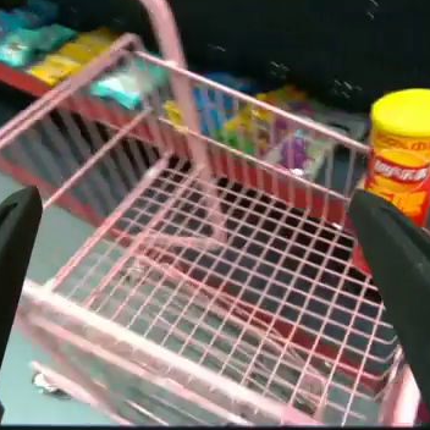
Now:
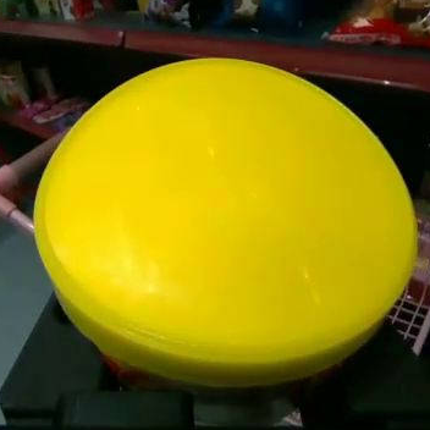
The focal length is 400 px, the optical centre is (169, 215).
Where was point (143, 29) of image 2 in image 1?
out of view
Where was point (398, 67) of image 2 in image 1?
out of view
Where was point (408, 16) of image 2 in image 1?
out of view
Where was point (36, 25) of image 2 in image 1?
out of view
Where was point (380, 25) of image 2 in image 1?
out of view
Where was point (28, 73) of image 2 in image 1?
out of view
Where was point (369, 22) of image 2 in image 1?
out of view
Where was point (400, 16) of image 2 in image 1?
out of view
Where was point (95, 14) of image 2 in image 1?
out of view
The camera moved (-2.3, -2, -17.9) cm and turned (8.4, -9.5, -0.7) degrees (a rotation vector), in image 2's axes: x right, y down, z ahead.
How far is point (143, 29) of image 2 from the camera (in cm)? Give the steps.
Same point in image 1: out of view, so can't triangulate
Depth ~ 88.9 cm
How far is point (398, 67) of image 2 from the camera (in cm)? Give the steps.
Same point in image 1: out of view, so can't triangulate
Depth ~ 55.7 cm
